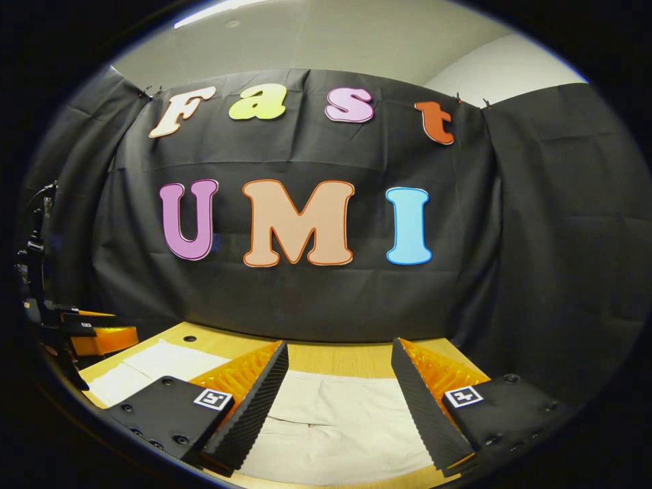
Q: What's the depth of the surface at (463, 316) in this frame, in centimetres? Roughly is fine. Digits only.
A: 71
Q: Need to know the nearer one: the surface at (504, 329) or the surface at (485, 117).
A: surface at (504, 329)
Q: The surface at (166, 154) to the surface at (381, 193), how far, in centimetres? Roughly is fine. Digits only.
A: 93
